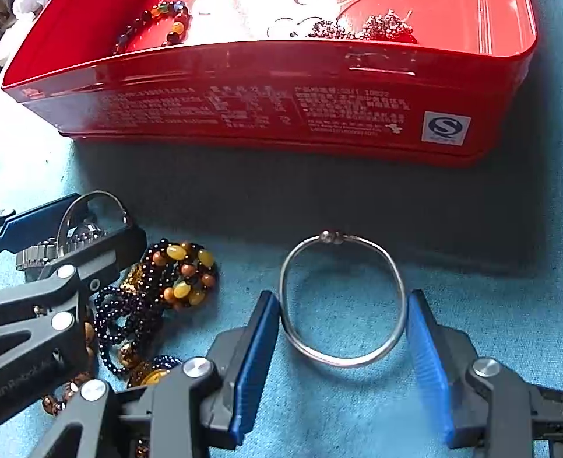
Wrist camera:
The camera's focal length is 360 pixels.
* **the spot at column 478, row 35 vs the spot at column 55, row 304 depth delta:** 3.2 cm
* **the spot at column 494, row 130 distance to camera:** 9.9 cm
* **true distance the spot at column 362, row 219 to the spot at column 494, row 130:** 6.0 cm
